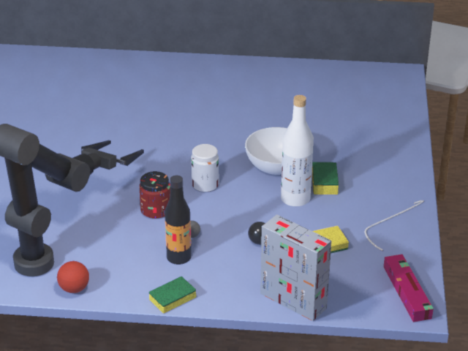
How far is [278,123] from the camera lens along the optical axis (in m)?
3.196

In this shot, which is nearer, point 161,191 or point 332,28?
point 161,191

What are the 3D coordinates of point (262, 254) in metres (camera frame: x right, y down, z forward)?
(0.063, 0.178, 2.541)

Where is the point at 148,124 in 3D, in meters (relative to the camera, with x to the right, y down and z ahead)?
(-0.242, -0.143, 3.187)

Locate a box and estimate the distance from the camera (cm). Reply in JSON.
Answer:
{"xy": [408, 288], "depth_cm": 258.0}

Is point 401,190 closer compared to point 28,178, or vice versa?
point 28,178

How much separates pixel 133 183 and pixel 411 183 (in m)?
0.728

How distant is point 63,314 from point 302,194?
684 mm

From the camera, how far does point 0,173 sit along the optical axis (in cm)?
299.4

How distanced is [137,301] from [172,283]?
9.2cm

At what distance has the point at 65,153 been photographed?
3.069 m

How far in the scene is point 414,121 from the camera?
3204 mm

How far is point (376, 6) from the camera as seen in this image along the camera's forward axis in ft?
11.037

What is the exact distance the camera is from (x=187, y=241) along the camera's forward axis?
2.668m

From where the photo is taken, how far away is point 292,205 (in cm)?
288.4

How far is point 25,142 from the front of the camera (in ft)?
8.013

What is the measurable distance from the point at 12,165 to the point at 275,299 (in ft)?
2.179
